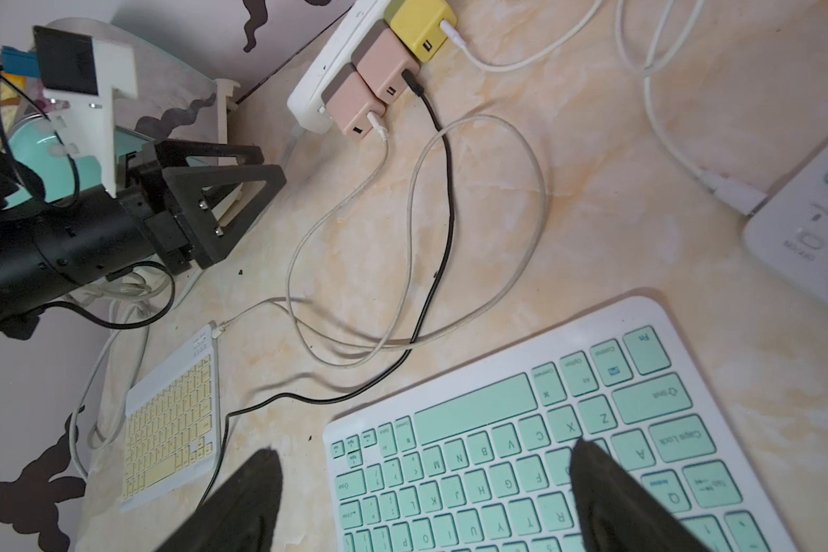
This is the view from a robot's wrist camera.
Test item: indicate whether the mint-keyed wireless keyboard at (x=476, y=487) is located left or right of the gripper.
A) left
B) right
B
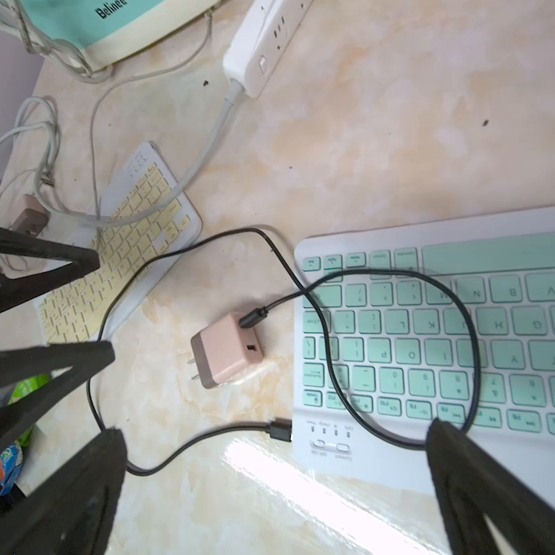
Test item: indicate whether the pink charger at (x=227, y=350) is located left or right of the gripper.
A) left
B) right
A
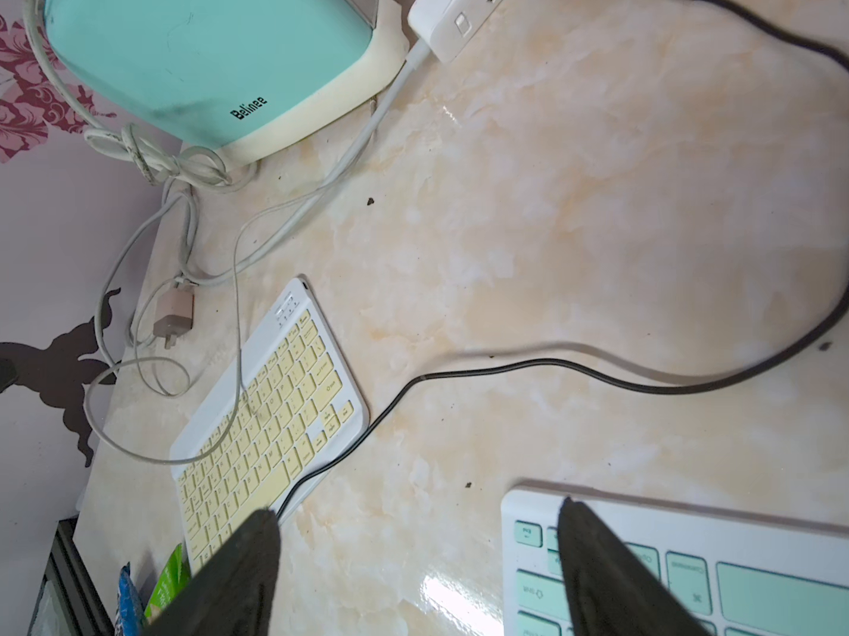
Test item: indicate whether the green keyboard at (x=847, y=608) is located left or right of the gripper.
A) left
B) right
B
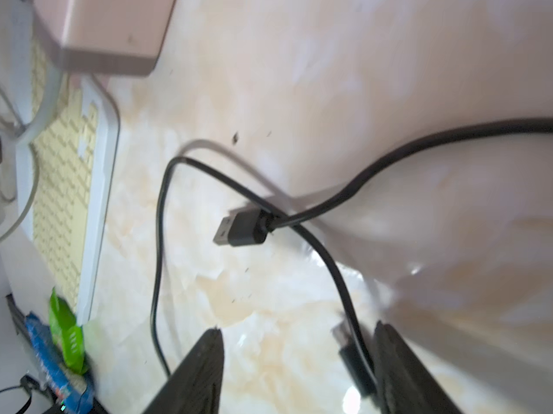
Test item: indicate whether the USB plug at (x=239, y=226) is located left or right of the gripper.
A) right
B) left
B
